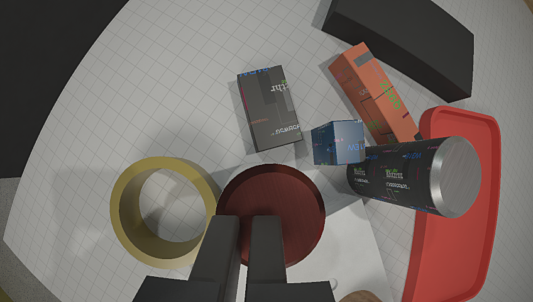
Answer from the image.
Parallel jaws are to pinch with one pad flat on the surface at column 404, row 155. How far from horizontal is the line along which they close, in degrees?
roughly 0 deg
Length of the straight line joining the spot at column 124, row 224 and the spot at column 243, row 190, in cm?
roughly 14.3 cm
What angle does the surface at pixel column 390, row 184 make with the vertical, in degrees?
roughly 0 deg
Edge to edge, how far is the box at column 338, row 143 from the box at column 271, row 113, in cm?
roughly 1.5 cm
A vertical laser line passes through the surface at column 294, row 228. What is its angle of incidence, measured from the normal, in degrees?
roughly 0 deg
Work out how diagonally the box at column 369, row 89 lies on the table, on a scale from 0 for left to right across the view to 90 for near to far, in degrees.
roughly 56 deg
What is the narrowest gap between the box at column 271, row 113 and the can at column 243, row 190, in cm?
roughly 0.9 cm
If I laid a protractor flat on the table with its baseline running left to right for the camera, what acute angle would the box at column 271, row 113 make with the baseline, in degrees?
roughly 75 deg
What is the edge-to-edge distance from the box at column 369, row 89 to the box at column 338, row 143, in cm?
roughly 3.2 cm
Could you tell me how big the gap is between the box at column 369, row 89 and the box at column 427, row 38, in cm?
roughly 1.7 cm
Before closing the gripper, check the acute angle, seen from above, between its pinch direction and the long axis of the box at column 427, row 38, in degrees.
roughly 22 deg
